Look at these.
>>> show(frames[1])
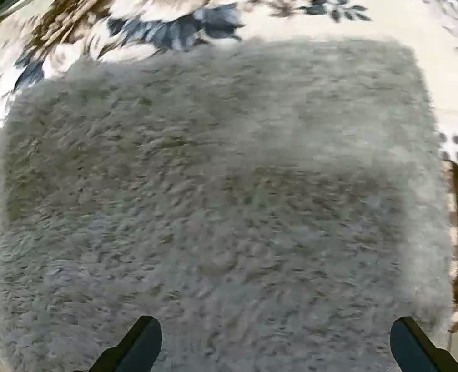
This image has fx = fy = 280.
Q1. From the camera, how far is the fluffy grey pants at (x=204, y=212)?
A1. 14.5 cm

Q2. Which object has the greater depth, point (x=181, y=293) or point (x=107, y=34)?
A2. Point (x=107, y=34)

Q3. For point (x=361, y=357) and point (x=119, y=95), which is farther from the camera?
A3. Point (x=119, y=95)

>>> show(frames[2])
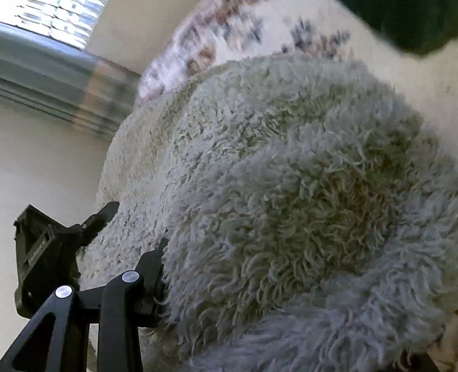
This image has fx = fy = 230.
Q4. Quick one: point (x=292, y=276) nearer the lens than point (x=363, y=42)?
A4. Yes

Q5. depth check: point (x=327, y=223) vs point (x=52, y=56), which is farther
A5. Point (x=52, y=56)

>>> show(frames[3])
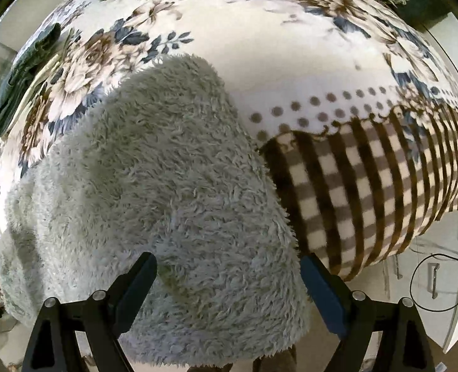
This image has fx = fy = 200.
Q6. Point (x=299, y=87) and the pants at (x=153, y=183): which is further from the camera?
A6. Point (x=299, y=87)

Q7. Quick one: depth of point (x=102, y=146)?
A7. 11.4 cm

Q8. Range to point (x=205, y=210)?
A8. 11.4 cm

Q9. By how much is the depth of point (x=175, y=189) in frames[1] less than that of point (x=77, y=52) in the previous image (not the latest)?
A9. 89.0 cm

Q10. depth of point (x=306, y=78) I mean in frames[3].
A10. 16.4 cm

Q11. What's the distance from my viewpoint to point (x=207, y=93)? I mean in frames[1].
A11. 14.7 cm

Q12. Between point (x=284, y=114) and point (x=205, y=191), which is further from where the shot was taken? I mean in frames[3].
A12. Point (x=284, y=114)

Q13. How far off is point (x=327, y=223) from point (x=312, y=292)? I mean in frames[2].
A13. 2.5 cm

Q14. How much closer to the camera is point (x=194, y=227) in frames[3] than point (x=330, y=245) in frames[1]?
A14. 2.3 cm

